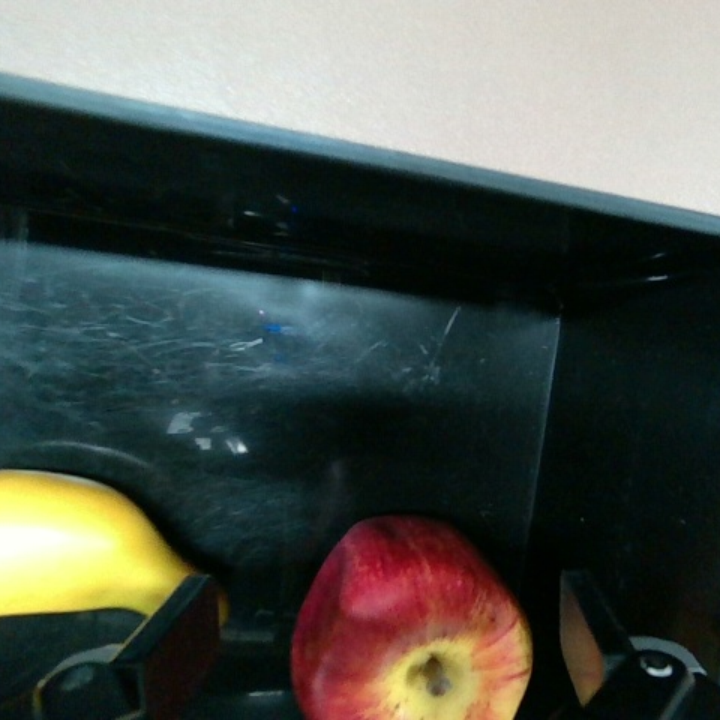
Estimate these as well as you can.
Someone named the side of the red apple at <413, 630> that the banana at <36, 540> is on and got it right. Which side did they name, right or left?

left

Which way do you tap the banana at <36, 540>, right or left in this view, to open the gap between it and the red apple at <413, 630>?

left

